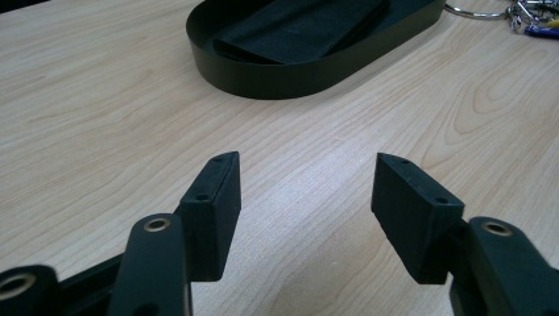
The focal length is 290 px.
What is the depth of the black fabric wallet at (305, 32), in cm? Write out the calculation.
Actual size ≈ 12.6 cm
Edges: (223, 32), (361, 32)
Size in pixels = 361 − 223 = 138 px
Distance = focal length × actual size / size in pixels = 290 × 12.6 / 138 = 26.5 cm
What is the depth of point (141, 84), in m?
0.240
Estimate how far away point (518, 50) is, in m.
0.260
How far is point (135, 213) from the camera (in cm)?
16.2
